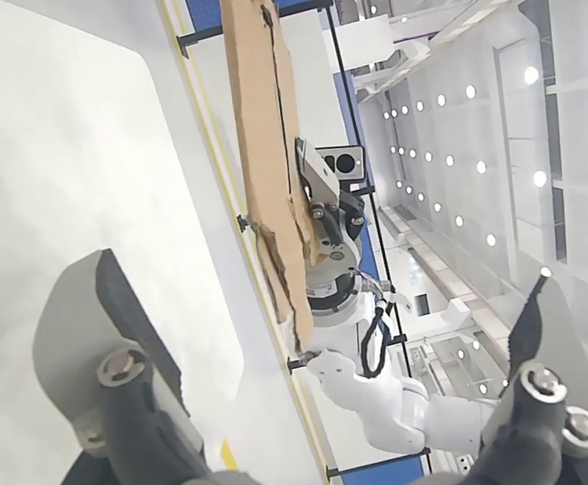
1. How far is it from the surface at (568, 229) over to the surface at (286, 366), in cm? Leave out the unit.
430
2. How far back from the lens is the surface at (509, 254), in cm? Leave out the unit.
599
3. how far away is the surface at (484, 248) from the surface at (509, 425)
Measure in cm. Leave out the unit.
755
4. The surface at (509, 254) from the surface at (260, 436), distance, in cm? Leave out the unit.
541
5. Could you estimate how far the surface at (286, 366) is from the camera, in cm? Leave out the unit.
346
